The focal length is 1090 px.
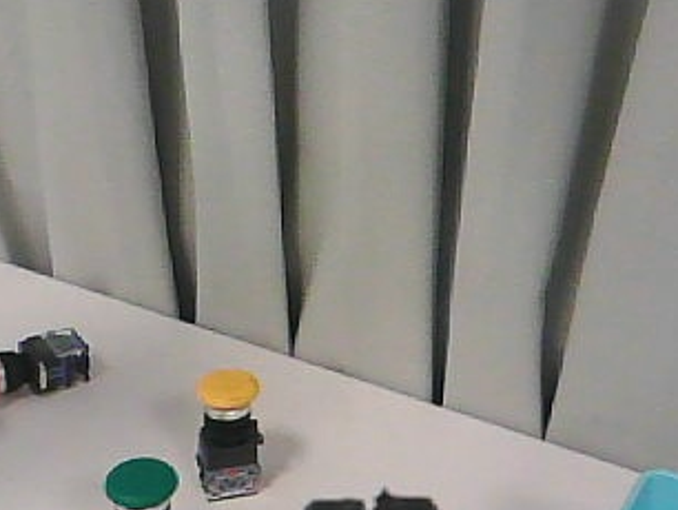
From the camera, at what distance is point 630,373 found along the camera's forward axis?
0.687 m

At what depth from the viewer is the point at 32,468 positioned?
70.1 centimetres

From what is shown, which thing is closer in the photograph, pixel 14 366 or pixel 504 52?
pixel 504 52

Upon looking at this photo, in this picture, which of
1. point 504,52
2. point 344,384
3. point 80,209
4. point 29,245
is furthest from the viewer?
point 29,245

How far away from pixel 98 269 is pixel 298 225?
19.7cm

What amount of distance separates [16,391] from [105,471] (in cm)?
11.2

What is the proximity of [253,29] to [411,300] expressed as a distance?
0.681 feet

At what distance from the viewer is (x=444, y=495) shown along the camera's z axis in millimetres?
696

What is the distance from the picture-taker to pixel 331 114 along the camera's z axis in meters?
0.717

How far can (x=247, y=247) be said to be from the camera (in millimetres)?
797

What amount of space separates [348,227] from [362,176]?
0.043 m

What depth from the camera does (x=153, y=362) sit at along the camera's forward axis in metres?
0.815

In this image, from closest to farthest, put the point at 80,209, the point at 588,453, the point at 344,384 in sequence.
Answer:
1. the point at 588,453
2. the point at 344,384
3. the point at 80,209

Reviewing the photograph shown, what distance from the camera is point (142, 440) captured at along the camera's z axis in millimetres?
732

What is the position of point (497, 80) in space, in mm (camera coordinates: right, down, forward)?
(90, -99, 625)

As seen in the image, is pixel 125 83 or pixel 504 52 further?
pixel 125 83

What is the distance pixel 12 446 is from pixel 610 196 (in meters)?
0.415

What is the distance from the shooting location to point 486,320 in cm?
72.1

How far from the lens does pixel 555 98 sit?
0.624 metres

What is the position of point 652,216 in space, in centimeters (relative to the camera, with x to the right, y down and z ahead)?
(17.9, -2.2, 62.3)

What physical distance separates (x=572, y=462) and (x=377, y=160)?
24.3cm

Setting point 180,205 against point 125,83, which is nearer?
point 125,83

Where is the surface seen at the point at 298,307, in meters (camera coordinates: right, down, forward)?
(-0.031, 0.040, 0.832)
